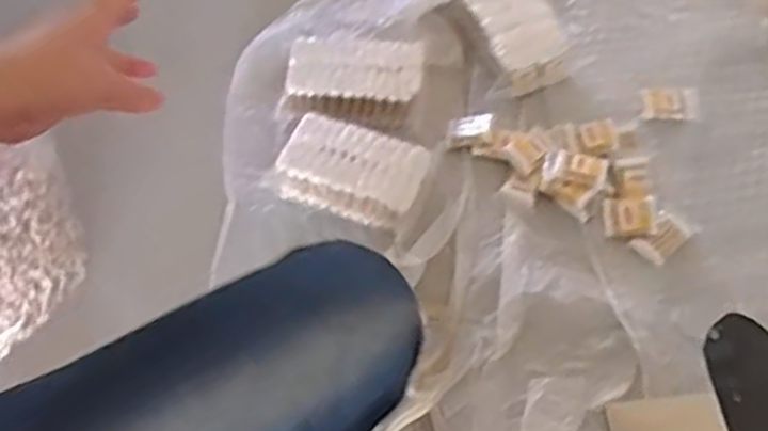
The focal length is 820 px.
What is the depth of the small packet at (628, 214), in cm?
118.2
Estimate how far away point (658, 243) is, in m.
1.166
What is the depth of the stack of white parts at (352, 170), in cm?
120.1
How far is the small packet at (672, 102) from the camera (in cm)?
127.5
